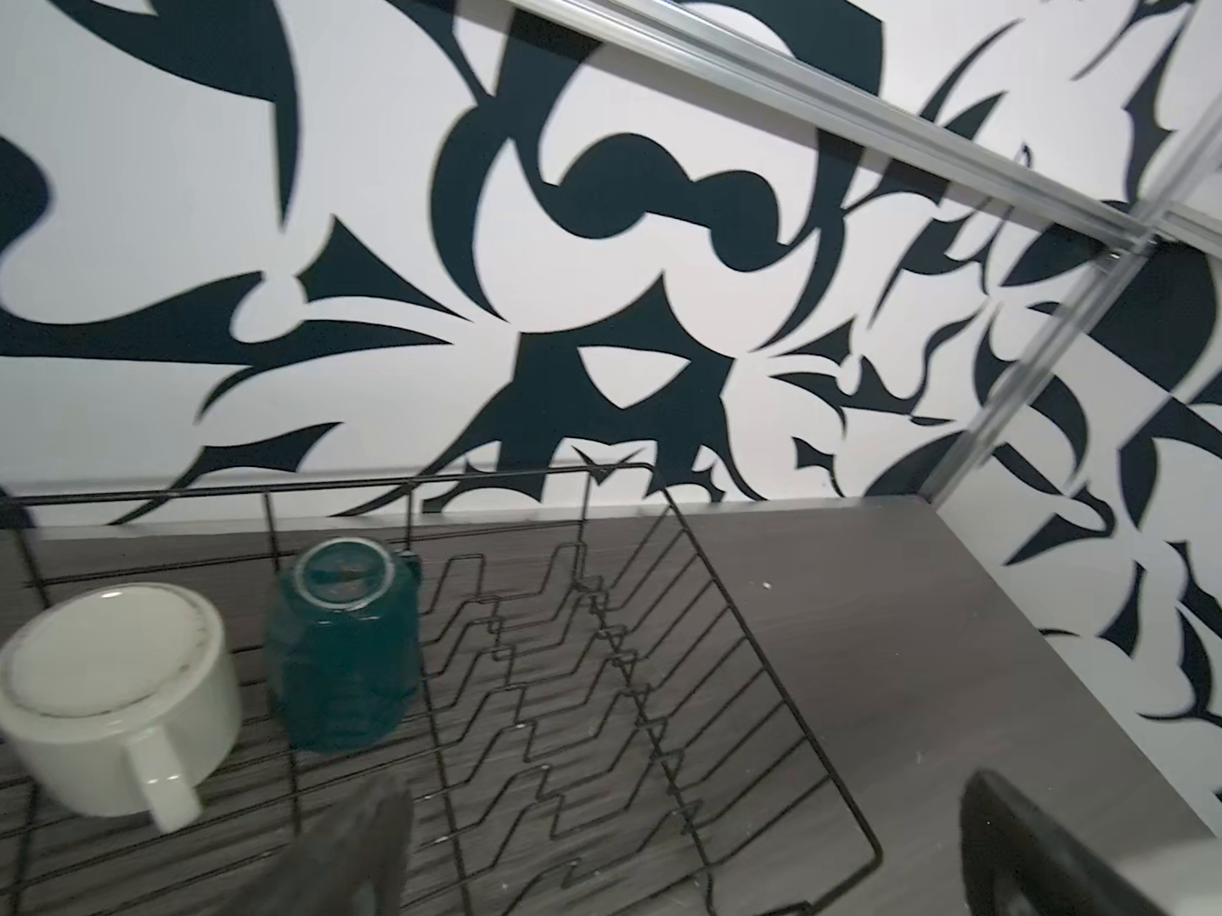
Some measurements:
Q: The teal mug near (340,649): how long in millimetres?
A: 129 millimetres
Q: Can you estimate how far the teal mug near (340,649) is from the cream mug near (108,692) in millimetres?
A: 92 millimetres
